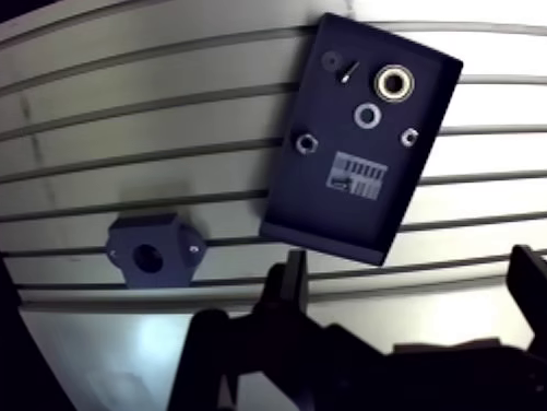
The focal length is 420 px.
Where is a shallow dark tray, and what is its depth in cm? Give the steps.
Position in the image: (334, 219)
Edges: (322, 250), (393, 35)
Span in pixels = √((393 − 322)² + (250 − 35)²) = 226 px
Physical span ≈ 20.7 cm
Depth = focal length × physical span / span in pixels = 420 × 20.7 / 226 = 38.5 cm
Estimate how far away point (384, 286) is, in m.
0.46
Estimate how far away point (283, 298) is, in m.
0.13
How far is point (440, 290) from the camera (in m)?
0.46
